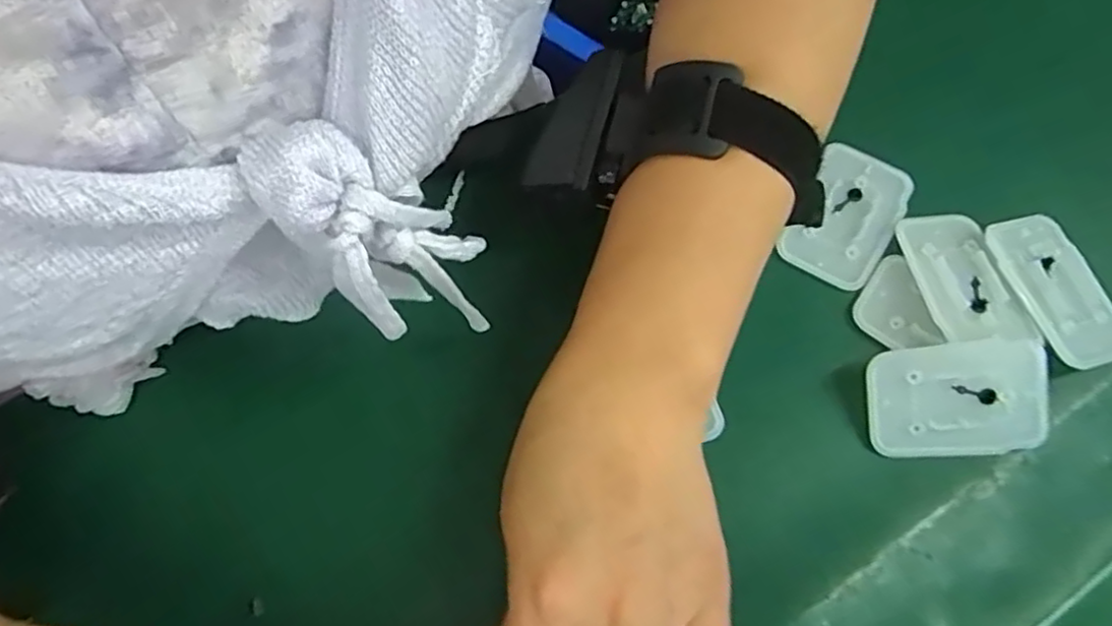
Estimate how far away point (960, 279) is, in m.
0.279
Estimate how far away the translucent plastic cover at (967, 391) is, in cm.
26.6
